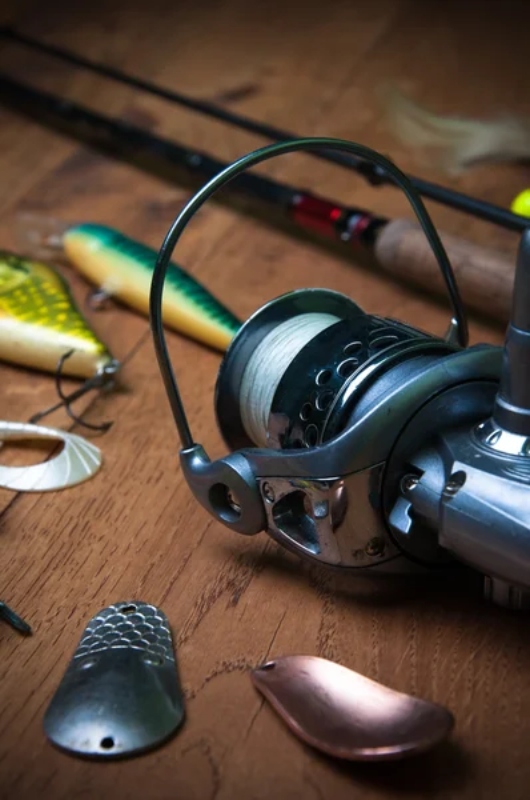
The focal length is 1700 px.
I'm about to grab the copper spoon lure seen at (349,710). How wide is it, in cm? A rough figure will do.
2 centimetres
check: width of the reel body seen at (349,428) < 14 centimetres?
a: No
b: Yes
b
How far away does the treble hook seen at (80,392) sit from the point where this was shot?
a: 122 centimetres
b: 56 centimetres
b
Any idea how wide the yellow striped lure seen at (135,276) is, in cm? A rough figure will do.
2 centimetres
